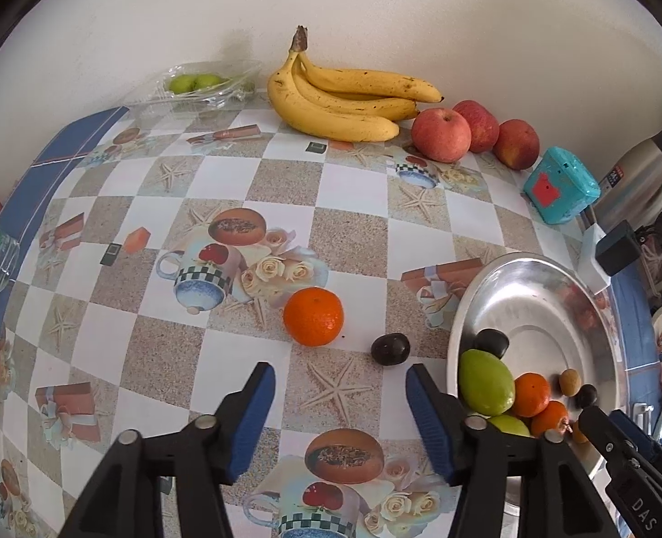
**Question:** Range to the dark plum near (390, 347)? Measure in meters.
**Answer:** It's roughly 0.174 meters from the lens.

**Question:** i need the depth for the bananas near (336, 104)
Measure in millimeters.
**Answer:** The camera is 305 millimeters from the bananas near (336, 104).

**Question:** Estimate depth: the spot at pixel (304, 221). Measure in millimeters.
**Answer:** The camera is 243 millimeters from the spot at pixel (304, 221).

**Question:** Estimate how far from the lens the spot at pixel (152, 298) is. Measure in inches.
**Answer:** Depth: 7.7 inches.

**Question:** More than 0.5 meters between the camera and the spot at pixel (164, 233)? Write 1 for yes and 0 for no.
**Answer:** 0

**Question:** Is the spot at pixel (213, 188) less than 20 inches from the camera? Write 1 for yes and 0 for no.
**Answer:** 1

